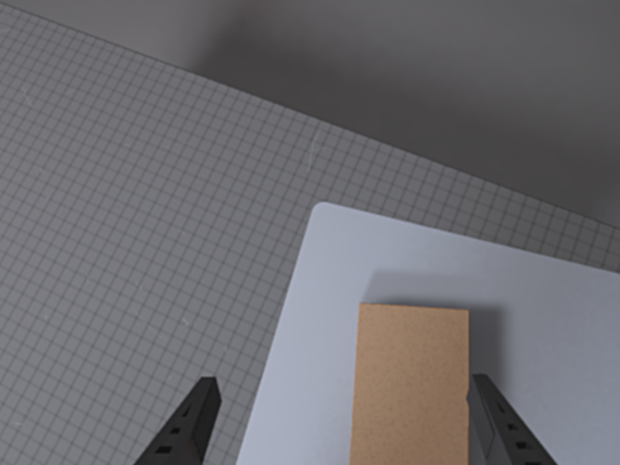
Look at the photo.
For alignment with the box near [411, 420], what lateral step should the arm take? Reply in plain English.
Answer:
Seen from the wrist camera, the box near [411, 420] is offset from the fingertips by 2 inches right.
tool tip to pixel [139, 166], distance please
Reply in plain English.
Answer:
Pixel [139, 166] sits 12 inches from the gripper's fingertips.
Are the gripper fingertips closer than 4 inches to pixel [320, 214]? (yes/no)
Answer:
No
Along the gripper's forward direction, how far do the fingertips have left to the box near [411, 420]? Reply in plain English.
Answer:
Depth-wise, along the approach, the box near [411, 420] lies in front of the fingers by 3 inches.
